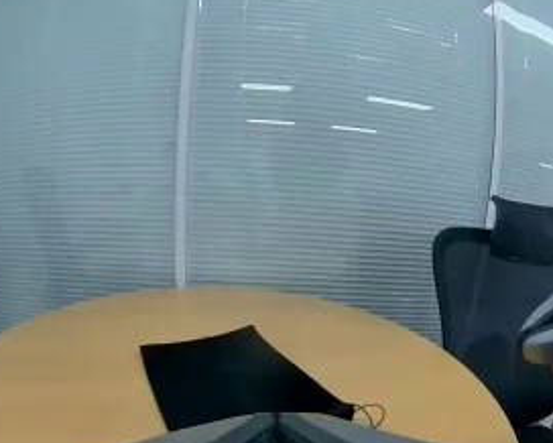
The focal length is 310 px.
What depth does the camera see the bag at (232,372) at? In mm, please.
Roughly 466 mm.
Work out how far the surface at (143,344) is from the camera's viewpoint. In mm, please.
Roughly 541 mm.
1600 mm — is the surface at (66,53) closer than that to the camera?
Yes.
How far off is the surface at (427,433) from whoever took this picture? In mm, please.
Roughly 333 mm.
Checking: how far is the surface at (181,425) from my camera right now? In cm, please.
Roughly 33.0 cm.
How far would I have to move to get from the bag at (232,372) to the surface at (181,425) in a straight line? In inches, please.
Roughly 5.7 in.
